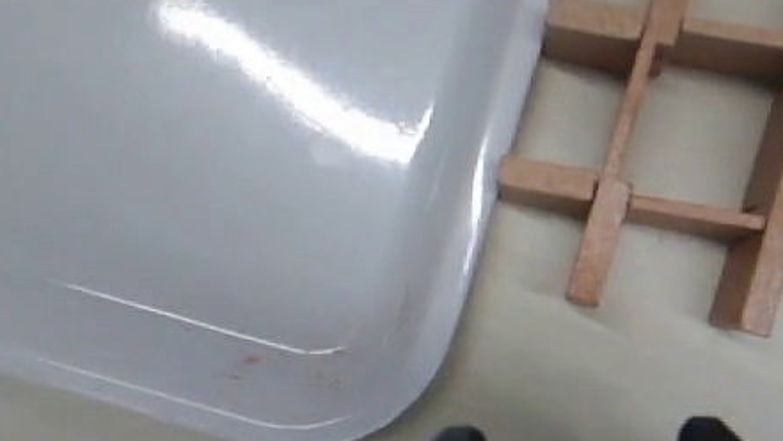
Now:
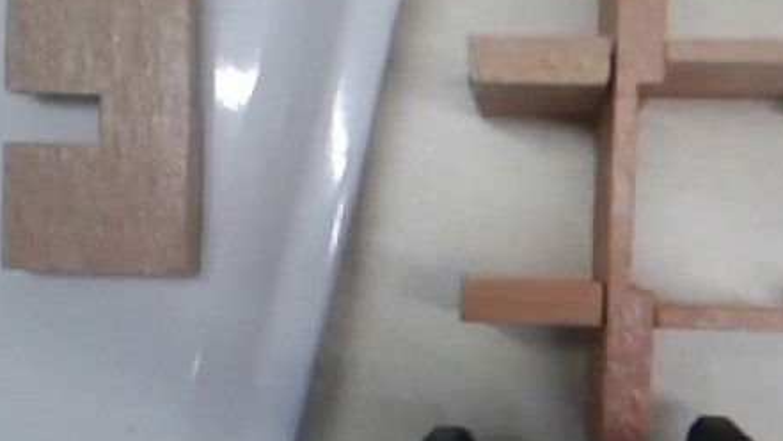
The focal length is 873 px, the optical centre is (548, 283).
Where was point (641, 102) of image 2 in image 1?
[659, 59]
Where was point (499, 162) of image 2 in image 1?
[556, 93]
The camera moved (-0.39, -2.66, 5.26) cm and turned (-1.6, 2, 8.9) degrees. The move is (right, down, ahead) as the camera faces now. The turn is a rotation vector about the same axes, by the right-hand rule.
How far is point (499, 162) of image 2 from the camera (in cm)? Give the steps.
Match in image 1: (556, 93)
Lens distortion: small
Without the rotation = (556, 93) rotated by (1.6, -2, -8.9) degrees = (494, 71)
Shift in y = 71 - 162 = -91 px
Pixels from centre = 71 - 283 = -212 px
Depth = (focal length * move down - pixels from centre * move ahead) / shift = (873 * (-2.66) - (-212) * 5.26) / (-91) = (-2322.18 - (-1115.12)) / (-91) = -1207.06 / (-91) = 13.3 cm
